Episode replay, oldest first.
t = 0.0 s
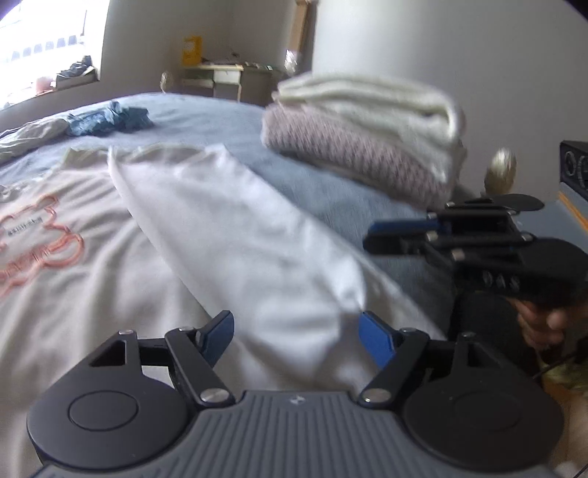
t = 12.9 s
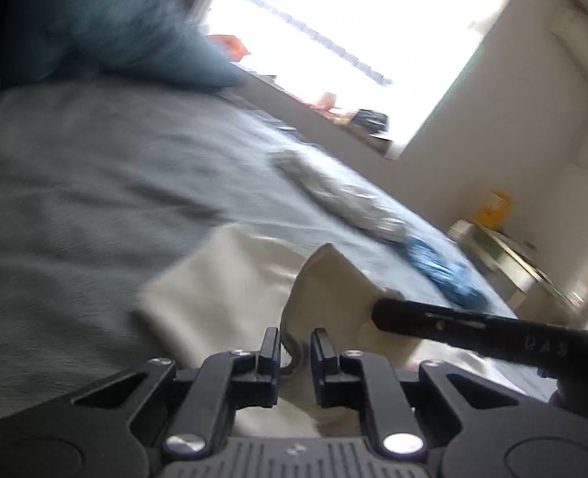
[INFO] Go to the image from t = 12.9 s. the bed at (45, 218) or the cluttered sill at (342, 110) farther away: the cluttered sill
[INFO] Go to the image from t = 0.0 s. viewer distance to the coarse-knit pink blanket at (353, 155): 37.0cm
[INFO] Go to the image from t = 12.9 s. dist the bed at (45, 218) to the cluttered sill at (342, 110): 235.2cm
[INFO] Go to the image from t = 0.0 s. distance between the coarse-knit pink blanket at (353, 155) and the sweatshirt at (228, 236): 23.2cm
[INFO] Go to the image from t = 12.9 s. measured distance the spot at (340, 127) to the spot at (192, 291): 204.3cm
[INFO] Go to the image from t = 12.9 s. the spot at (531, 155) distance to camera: 220.8cm
